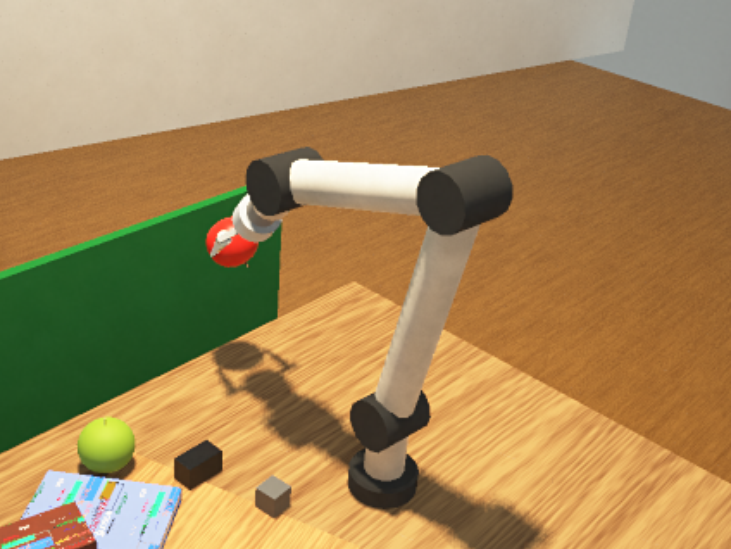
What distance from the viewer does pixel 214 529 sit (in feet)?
4.101

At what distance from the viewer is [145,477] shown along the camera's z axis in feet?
4.335

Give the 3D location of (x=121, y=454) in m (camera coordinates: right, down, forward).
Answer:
(-0.323, 0.239, 1.293)

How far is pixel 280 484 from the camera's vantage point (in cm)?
128.3

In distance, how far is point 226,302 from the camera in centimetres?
189.3

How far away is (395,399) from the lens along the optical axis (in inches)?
48.21

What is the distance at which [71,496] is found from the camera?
4.109ft

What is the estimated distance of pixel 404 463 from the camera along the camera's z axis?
1.308m

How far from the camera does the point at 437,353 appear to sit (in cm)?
163.3

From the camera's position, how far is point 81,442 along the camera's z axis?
1.292 m

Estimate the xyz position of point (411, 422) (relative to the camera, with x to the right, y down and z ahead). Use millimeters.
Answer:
(59, 191, 1258)

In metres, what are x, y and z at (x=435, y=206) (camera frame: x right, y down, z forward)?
(0.076, -0.073, 1.045)
